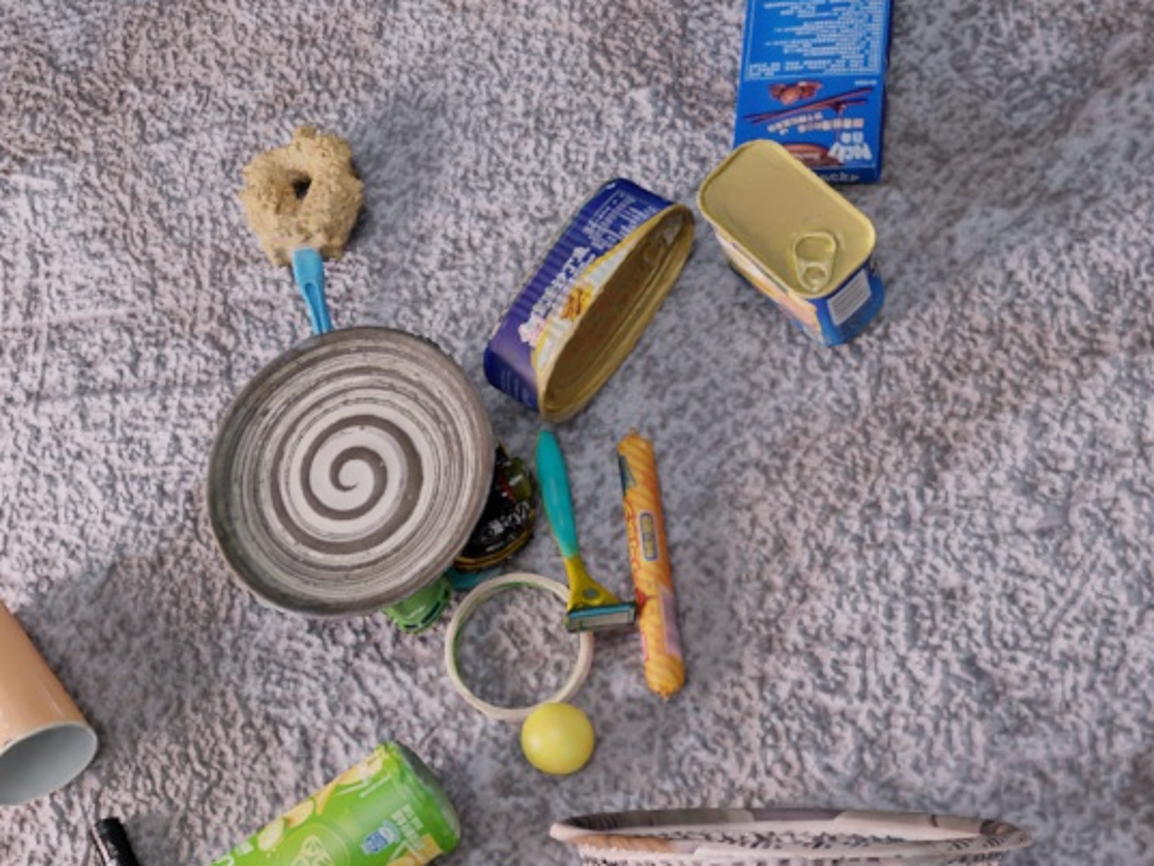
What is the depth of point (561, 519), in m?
1.119
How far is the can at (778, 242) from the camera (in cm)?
110.7
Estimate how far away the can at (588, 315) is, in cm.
114.7
